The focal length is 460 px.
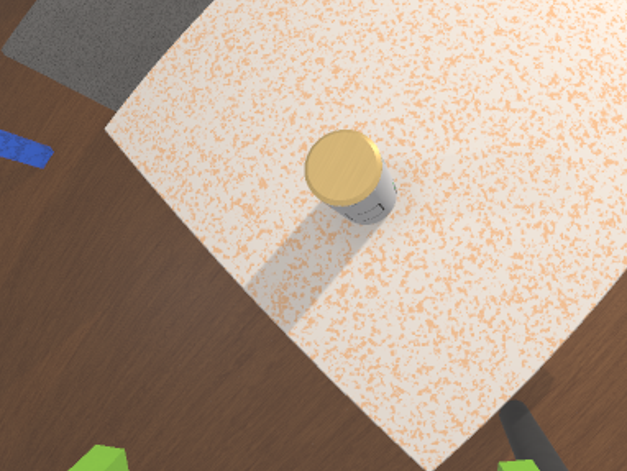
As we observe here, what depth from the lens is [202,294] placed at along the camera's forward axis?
154.9 cm

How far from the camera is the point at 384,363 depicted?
0.467 meters

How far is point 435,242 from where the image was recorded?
466mm

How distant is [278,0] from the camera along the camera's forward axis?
1.816 ft

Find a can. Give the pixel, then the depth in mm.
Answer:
(350,176), 373 mm

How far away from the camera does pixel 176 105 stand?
1.890ft

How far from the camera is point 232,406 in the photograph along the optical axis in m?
1.477

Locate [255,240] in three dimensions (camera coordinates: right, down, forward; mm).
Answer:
(-66, 5, 522)

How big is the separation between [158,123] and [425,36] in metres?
0.353

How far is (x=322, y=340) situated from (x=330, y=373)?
3.7 cm

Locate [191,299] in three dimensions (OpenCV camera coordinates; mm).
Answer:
(-425, 217, 1560)

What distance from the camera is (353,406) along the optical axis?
1364mm

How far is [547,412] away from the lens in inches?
47.05
